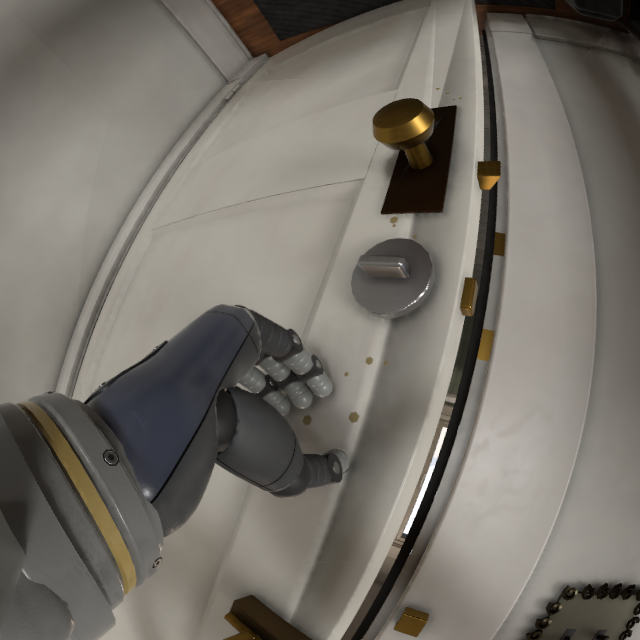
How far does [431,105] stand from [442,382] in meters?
0.294

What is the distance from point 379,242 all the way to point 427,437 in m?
0.148

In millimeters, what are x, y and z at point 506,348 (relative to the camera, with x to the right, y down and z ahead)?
(172, 26, 246)

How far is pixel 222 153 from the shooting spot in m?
0.553

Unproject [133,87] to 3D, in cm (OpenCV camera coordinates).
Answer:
(-55.3, -69.0, 60.7)

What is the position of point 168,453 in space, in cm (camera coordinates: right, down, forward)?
(-3.8, 3.3, 6.5)

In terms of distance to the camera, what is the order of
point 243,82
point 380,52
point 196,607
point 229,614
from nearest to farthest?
point 229,614 → point 196,607 → point 380,52 → point 243,82

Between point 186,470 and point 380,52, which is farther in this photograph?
point 380,52

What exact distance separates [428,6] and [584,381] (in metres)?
0.840

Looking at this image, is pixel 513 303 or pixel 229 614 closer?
pixel 229 614

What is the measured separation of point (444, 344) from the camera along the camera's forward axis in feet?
0.577

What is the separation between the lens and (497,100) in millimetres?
371

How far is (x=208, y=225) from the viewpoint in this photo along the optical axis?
0.453 metres

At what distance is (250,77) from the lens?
854 millimetres

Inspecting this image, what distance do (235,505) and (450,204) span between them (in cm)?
30.2

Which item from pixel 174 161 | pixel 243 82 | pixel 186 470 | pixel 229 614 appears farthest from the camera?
pixel 243 82

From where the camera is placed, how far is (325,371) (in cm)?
21.6

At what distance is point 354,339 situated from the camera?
0.700 feet

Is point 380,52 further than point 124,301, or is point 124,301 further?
point 124,301

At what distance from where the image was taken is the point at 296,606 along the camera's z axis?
14.9 centimetres

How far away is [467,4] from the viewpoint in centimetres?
34.7

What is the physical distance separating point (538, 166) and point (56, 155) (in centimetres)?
100.0

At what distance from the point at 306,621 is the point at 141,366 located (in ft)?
0.682
